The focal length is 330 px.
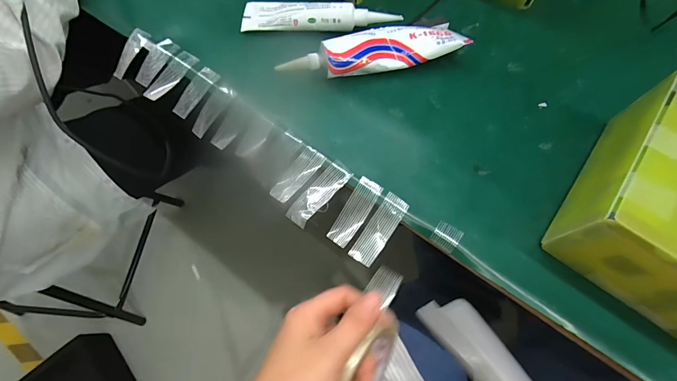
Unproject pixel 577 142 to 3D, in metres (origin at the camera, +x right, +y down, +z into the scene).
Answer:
(0.210, -0.042, 0.290)

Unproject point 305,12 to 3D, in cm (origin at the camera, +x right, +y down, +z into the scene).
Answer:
(-3.1, -17.1, 31.8)

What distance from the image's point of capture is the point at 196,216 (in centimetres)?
107.9

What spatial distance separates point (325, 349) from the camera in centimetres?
20.2

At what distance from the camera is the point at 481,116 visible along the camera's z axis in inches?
11.71

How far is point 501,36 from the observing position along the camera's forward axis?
33.8 cm

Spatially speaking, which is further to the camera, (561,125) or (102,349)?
(102,349)

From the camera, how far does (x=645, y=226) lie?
0.19m

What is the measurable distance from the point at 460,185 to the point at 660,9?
339mm

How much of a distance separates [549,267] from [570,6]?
0.29m

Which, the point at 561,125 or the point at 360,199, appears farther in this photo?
the point at 561,125

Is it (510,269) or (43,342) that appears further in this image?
(43,342)

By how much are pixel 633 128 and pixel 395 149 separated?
16.7 centimetres

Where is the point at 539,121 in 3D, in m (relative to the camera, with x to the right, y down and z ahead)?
(0.183, -0.062, 0.301)

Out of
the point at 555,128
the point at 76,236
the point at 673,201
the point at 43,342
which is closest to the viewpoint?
the point at 673,201

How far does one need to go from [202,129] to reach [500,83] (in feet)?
0.93

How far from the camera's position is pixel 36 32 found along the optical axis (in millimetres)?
306

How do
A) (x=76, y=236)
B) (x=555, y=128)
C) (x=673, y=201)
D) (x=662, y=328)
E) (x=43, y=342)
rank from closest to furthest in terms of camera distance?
(x=673, y=201), (x=662, y=328), (x=555, y=128), (x=76, y=236), (x=43, y=342)

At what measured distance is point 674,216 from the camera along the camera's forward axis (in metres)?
0.19

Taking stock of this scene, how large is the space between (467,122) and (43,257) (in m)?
0.66

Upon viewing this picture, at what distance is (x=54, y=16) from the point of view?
316mm

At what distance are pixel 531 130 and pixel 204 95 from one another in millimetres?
301

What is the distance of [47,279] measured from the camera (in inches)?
23.41
